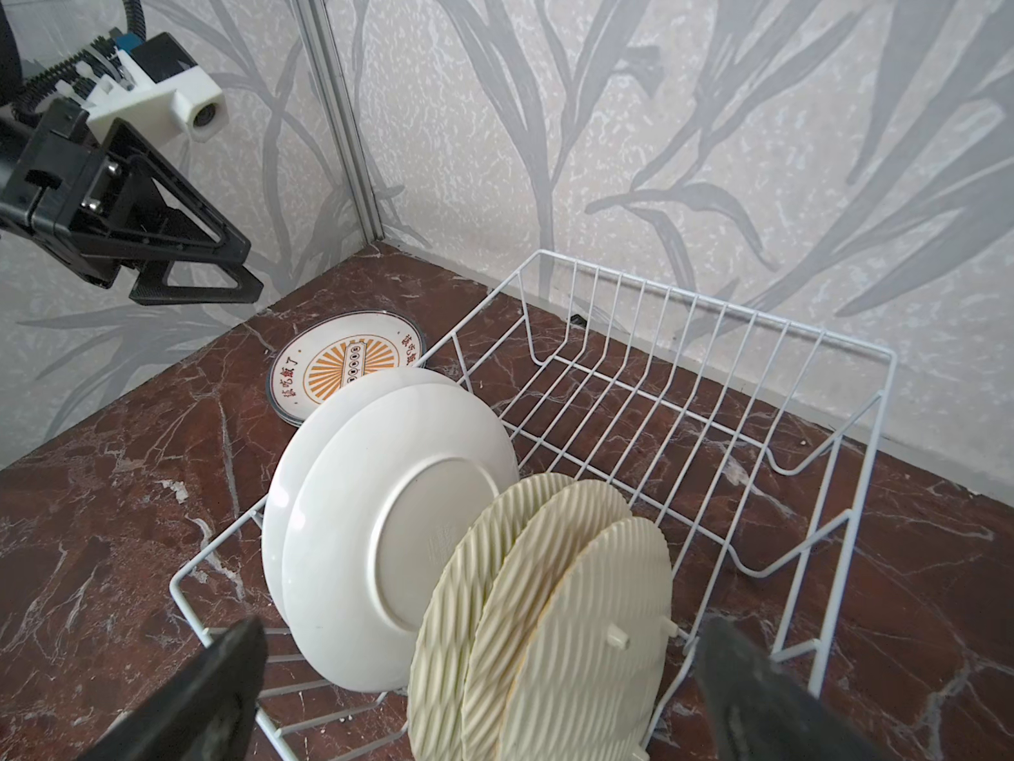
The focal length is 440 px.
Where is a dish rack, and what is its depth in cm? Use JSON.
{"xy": [664, 391], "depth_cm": 49.1}
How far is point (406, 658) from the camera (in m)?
0.283
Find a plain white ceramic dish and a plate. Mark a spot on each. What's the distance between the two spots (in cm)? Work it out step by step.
Plain white ceramic dish: at (407, 474), depth ≈ 27.3 cm
Plate: at (355, 345), depth ≈ 59.4 cm
Offset across the image ≈ 16.1 cm
Depth offset = 59.4 - 27.3 = 32.1 cm
Straight-line distance = sqrt(offset across the image^2 + depth offset^2) = sqrt(16.1^2 + 32.1^2) = 35.9 cm
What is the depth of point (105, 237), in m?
0.227
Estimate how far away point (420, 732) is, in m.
0.211
